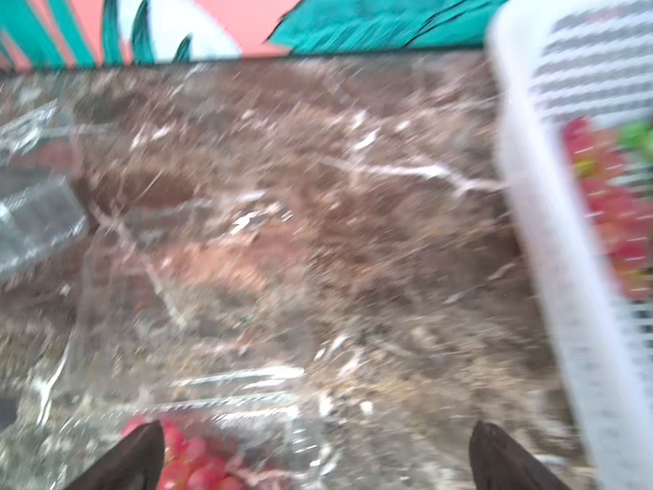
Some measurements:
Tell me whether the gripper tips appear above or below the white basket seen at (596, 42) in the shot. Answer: Below.
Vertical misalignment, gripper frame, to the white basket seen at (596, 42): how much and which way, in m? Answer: up 0.116
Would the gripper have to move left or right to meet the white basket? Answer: right
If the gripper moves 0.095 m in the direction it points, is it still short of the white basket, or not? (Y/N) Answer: Y.
